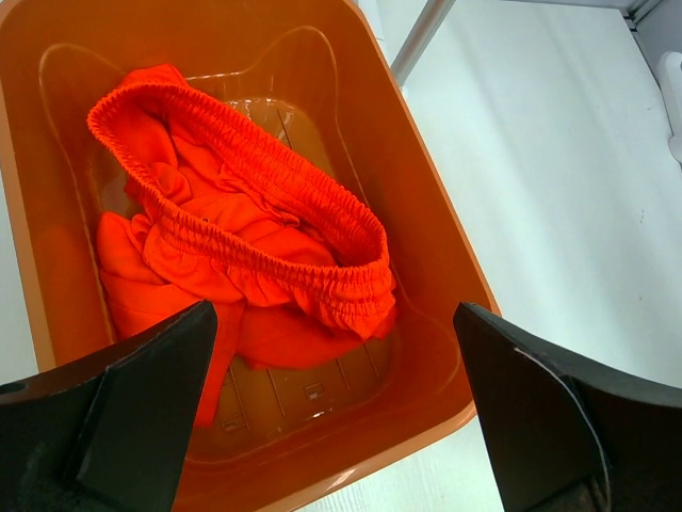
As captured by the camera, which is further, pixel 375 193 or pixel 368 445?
pixel 375 193

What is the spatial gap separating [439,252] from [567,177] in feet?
1.213

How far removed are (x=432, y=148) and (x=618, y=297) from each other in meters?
0.313

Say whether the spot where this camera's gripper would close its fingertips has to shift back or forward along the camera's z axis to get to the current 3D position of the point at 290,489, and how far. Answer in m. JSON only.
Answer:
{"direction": "forward", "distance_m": 0.083}

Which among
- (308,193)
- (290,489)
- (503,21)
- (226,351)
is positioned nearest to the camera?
(290,489)

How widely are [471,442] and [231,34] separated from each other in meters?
0.463

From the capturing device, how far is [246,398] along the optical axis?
1.207ft

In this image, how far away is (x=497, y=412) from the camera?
115 mm

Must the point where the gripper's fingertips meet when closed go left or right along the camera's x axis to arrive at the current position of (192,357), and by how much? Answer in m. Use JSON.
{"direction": "left", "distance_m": 0.044}

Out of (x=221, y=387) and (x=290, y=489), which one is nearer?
(x=290, y=489)

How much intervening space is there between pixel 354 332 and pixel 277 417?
0.116m

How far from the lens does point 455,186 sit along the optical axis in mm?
528

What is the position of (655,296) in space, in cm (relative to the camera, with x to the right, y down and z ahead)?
(42.6, 4.9, 55.8)

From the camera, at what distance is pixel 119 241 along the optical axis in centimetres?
33.4

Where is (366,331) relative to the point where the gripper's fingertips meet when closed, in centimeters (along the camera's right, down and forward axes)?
(2.0, 3.6, 17.3)

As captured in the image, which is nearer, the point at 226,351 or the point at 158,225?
the point at 158,225

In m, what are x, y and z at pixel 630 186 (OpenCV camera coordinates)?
(0.430, -0.110, 0.614)

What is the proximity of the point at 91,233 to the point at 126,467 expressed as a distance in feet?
1.031

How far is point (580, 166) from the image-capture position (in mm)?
599

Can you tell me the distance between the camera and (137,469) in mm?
93

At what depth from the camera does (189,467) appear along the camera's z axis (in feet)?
1.087

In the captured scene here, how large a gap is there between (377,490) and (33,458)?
1.262 feet

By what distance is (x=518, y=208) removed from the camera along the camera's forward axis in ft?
1.782

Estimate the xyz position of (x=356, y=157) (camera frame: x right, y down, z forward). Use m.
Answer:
(0.014, -0.103, 0.418)

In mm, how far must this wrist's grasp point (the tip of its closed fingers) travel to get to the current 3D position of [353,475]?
130

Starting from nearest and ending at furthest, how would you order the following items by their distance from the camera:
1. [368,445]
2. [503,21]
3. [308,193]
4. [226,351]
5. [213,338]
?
[213,338], [368,445], [226,351], [308,193], [503,21]

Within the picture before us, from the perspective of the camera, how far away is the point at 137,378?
3.66 inches
